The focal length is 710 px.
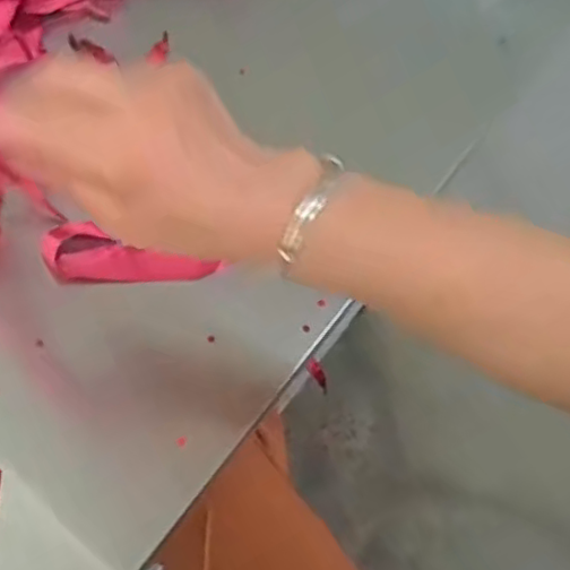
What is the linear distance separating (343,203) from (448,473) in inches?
40.04

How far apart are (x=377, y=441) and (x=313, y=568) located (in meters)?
0.747

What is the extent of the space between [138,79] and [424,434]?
1067mm

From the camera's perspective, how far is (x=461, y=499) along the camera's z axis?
1.230 metres

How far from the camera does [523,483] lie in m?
1.209

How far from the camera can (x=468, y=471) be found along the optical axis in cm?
123.0

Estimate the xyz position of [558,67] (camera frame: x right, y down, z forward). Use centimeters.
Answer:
(65.8, -53.3, 184.1)

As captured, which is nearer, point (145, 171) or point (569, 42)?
point (145, 171)

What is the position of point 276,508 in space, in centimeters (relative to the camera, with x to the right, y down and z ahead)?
(-0.8, 16.6, 53.3)

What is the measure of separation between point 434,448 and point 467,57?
0.743 m

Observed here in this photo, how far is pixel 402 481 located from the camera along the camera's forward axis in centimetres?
124.8

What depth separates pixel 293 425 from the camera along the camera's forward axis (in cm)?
123.5

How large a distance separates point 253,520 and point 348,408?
741 mm

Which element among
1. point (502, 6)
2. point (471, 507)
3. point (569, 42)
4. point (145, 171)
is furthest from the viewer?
point (569, 42)

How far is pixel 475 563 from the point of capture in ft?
3.949

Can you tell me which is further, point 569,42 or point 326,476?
point 569,42

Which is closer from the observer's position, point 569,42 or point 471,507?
point 471,507

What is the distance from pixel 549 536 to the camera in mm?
1187

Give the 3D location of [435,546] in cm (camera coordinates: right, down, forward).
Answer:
(24.4, 43.2, 121.9)

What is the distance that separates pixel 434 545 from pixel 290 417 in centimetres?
31.2

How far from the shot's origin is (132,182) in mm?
276

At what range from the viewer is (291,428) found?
1.233 m

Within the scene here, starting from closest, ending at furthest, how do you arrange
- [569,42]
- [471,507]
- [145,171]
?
1. [145,171]
2. [471,507]
3. [569,42]
